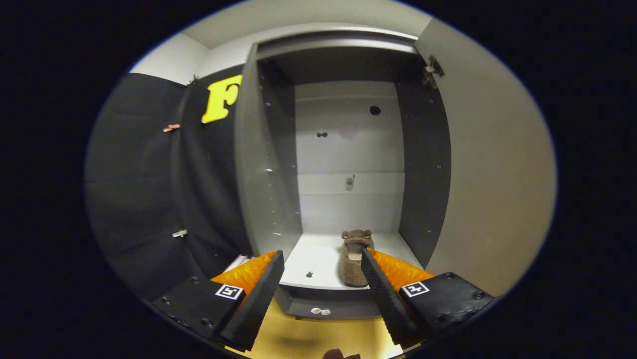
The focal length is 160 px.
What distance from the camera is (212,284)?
6.4cm

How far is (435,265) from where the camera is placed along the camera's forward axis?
254mm

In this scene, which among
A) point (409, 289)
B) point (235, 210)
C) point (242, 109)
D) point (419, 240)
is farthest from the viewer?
point (235, 210)

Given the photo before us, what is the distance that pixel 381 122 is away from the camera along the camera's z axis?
1.592 feet

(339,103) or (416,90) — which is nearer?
(416,90)

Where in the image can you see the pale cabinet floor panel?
(318,259)

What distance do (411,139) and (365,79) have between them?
0.302m

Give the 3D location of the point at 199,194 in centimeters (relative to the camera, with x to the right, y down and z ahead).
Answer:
(-60.9, 4.9, 64.4)

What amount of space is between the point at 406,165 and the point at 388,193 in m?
0.124

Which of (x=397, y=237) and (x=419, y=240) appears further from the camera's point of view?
(x=397, y=237)

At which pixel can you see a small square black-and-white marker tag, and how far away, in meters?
(229, 291), 0.062 meters

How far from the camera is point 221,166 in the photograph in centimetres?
64.6

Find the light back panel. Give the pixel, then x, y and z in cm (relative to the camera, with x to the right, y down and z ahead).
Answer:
(348, 149), at (8.6, -13.5, 51.5)

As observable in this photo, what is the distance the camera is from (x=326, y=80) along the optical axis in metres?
0.466

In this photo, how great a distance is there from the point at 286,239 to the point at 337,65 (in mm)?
604

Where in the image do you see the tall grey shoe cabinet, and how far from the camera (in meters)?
(266, 164), 0.328 meters

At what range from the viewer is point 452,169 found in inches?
8.82

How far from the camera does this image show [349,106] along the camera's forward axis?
1.621 ft

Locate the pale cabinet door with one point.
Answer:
[492, 174]

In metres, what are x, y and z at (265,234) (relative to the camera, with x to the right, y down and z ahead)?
(-0.115, 0.111, 0.302)

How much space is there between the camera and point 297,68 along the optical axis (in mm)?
373

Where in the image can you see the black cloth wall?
(149, 174)

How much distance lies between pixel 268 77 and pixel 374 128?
14.75 inches
